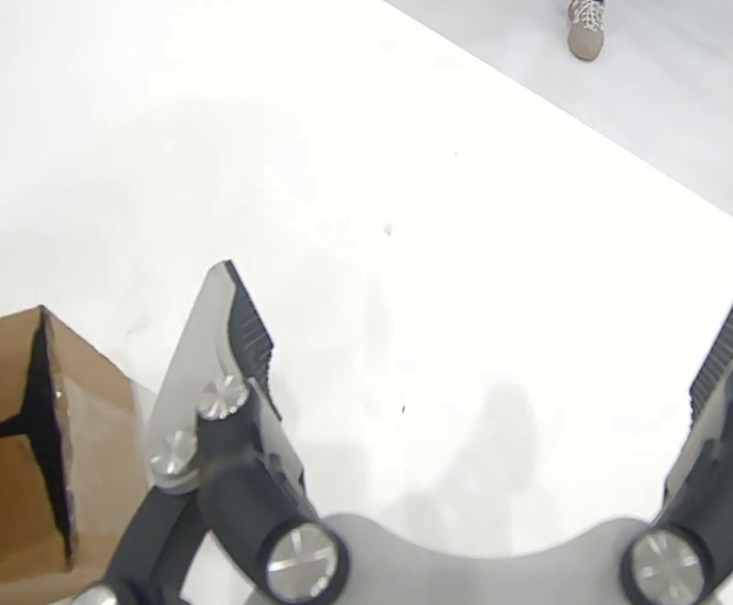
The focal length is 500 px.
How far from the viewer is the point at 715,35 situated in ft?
5.065

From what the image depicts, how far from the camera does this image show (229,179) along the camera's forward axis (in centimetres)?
30.6

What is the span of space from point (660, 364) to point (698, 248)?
0.342 ft

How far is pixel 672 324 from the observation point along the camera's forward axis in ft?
0.931

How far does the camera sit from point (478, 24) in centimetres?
144.9

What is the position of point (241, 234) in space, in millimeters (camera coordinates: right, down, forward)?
(-67, -40, 291)

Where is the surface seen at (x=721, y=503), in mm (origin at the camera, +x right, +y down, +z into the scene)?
(44, 25, 57)

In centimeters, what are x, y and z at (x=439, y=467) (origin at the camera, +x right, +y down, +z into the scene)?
(3.7, 7.7, 24.5)

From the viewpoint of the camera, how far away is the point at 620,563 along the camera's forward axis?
5.6cm

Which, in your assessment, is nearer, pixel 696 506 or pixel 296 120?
pixel 696 506

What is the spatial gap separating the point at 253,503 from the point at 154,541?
0.021 m

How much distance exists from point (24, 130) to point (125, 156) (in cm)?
6.1

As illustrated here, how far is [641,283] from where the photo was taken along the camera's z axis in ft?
0.968

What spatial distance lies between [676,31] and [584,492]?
1990 mm

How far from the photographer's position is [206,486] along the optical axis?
0.083 meters

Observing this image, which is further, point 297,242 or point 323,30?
point 323,30

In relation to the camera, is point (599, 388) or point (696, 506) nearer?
point (696, 506)

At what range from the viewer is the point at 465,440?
0.250 metres

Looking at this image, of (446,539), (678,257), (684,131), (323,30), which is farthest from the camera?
(684,131)

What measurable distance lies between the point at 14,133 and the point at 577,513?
372mm

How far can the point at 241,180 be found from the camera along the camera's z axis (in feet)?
1.006

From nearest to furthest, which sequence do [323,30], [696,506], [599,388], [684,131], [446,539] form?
[696,506] < [446,539] < [599,388] < [323,30] < [684,131]

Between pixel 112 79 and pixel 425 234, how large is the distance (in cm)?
22.8
